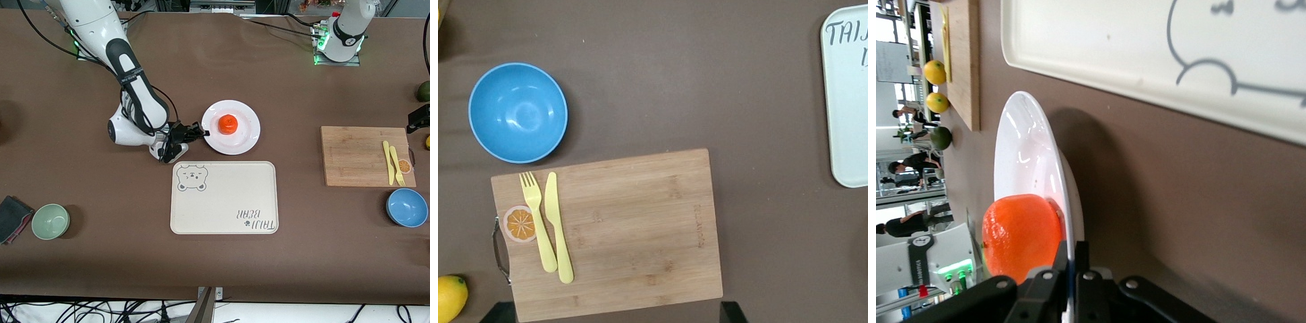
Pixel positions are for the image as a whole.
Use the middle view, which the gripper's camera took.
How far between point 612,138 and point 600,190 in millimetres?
82

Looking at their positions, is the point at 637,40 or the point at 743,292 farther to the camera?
the point at 743,292

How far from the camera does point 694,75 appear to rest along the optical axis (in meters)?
0.53

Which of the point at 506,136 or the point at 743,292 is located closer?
the point at 506,136

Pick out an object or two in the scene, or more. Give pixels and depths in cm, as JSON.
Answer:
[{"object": "cutting board", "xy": [628, 228], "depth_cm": 52.5}]

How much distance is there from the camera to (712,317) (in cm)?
55.5

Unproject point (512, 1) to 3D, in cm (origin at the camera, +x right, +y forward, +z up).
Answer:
(-20.5, 50.5, 23.3)

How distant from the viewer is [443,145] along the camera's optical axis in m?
0.52

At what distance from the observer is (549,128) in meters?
0.51

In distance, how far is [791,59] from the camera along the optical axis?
0.53 metres

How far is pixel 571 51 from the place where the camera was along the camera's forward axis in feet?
1.69

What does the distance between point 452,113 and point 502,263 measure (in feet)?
0.80

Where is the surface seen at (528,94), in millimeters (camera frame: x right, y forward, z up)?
(-181, 501, 97)

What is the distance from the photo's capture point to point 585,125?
20.63 inches

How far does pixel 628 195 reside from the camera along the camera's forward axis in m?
0.52

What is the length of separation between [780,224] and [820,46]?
10.82 inches

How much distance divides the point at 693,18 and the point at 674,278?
1.285ft
